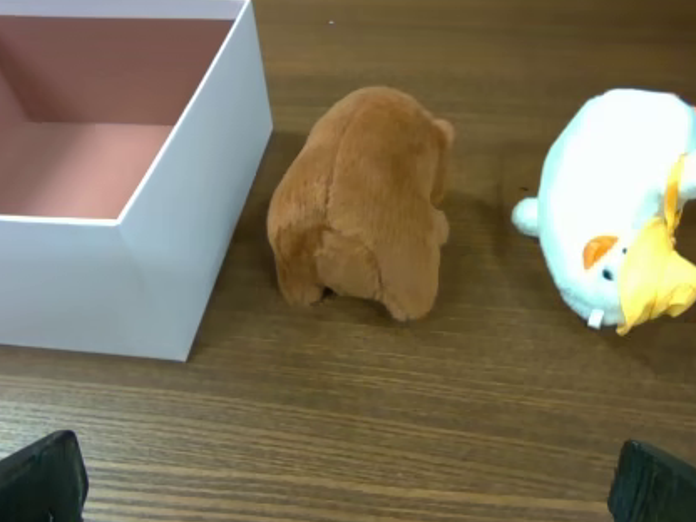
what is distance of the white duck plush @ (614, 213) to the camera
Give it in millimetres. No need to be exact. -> around 241 mm
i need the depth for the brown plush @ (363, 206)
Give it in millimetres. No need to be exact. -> around 226 mm
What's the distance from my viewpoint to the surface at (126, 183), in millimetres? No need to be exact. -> around 349 mm
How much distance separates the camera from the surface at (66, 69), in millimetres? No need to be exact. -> around 364 mm
